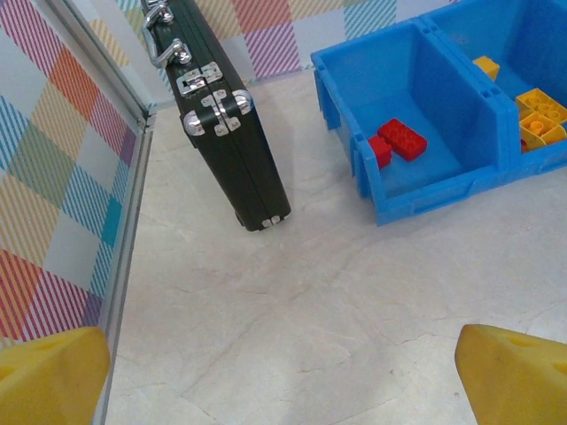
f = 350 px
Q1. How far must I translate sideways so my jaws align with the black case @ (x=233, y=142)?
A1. left by 4.2cm

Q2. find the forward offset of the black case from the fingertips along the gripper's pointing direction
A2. about 25.1cm

